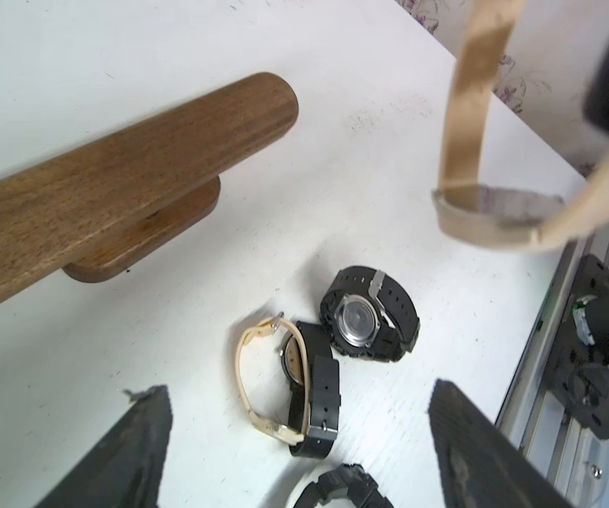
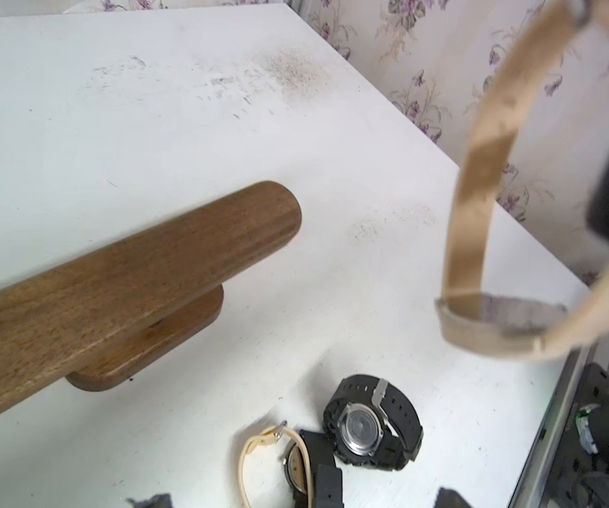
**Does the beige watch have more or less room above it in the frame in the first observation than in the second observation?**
less

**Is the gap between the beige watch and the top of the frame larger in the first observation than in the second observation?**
no

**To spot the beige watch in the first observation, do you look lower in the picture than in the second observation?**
no

